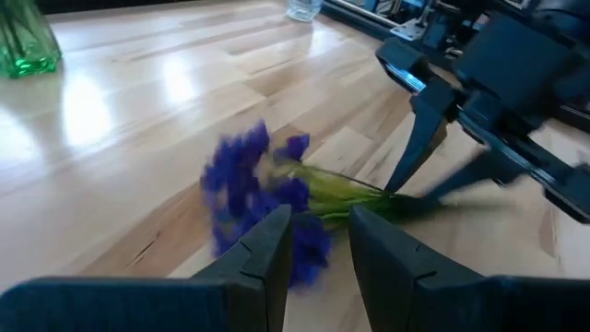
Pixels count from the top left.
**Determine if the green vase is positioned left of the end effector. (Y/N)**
Y

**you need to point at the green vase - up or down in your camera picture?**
up

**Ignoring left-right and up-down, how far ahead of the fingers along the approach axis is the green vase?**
18.6 centimetres

